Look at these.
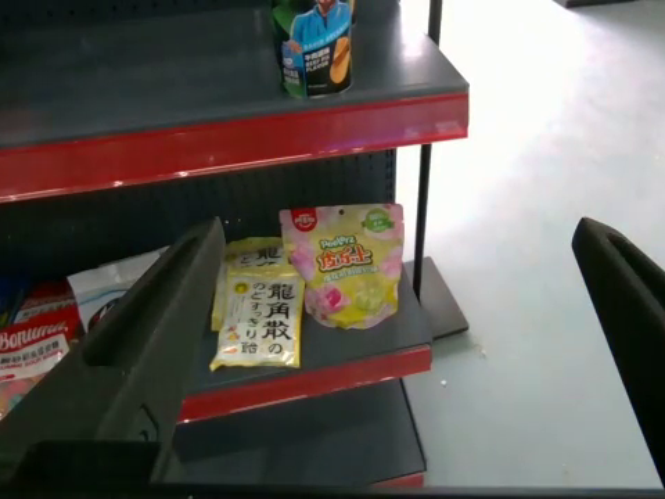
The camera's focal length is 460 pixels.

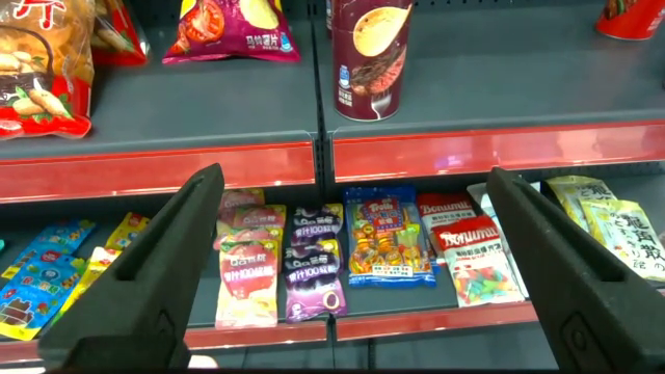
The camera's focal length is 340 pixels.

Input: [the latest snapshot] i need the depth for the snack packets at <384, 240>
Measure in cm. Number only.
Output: 68.0
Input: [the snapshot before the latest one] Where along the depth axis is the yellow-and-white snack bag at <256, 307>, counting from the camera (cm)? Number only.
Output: 73.5
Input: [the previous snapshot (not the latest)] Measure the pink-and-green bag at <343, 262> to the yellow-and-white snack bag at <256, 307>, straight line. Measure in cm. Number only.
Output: 17.3
